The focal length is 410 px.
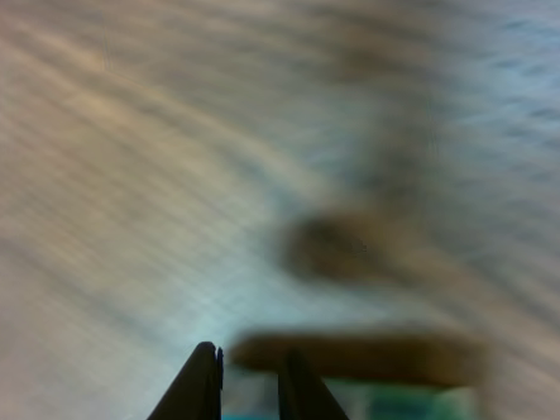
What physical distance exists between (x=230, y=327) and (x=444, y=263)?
2.58 inches

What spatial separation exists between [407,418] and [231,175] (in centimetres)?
8.4

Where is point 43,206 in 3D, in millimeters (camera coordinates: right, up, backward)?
(-81, 1, -135)

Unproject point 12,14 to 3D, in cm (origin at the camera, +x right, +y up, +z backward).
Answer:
(-8.2, 6.0, -12.1)

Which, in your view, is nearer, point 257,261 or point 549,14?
point 549,14

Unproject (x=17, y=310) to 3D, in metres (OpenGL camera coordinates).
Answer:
(-0.101, -0.039, -0.151)

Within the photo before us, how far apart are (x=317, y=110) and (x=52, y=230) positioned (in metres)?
0.099

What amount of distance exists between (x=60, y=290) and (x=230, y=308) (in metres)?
0.066

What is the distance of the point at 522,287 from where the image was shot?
103mm

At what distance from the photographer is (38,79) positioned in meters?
0.124

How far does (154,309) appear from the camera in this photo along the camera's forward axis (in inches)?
5.27

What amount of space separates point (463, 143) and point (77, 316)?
0.136 m

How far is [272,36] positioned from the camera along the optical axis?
0.340ft

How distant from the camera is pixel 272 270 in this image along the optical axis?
0.391ft

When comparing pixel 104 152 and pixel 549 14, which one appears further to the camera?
pixel 104 152

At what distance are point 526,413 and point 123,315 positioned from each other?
12.4 cm

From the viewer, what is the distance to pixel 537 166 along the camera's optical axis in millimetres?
96

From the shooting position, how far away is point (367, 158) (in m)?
0.105

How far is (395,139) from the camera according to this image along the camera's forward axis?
0.102 metres

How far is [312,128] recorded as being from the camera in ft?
0.350
